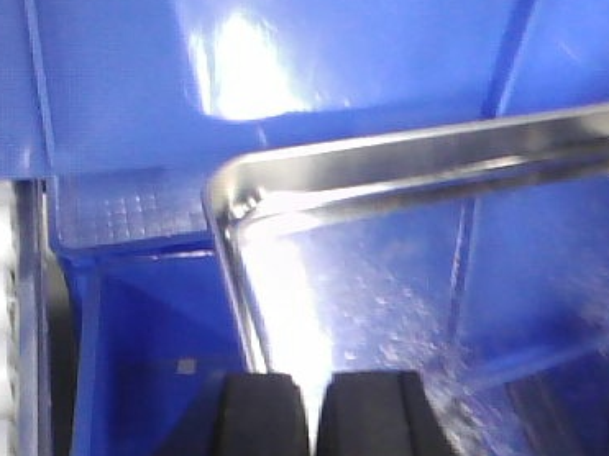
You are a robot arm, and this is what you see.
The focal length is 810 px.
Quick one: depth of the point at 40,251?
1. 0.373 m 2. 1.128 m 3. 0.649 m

1

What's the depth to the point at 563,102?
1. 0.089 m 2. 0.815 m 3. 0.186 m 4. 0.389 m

4

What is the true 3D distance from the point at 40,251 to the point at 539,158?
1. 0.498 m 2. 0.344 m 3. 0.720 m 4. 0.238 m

4

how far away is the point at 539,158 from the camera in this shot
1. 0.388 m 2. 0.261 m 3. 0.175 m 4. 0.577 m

1

